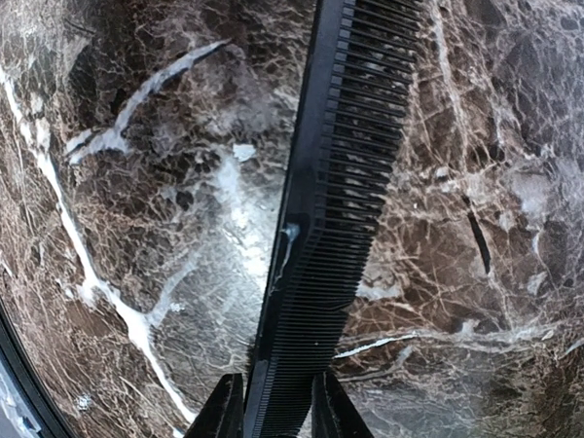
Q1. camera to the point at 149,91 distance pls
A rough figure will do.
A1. Around 9cm.

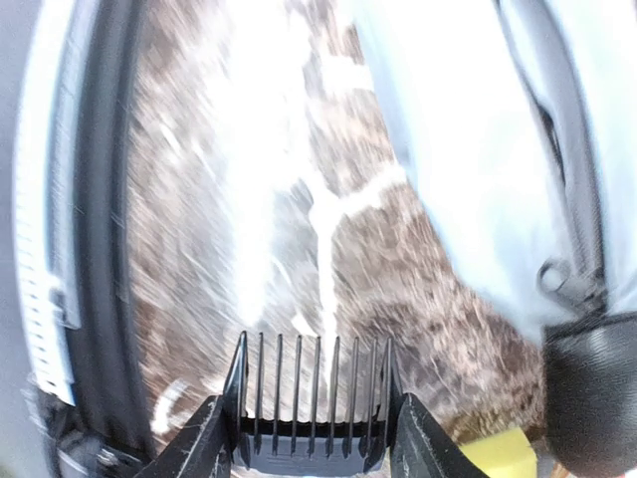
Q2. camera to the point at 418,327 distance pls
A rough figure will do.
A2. Around 15cm.

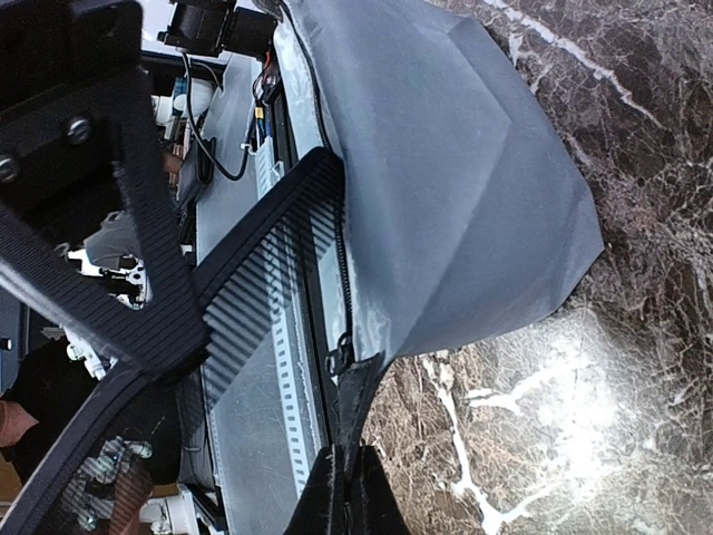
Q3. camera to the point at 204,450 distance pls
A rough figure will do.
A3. Around 82cm.

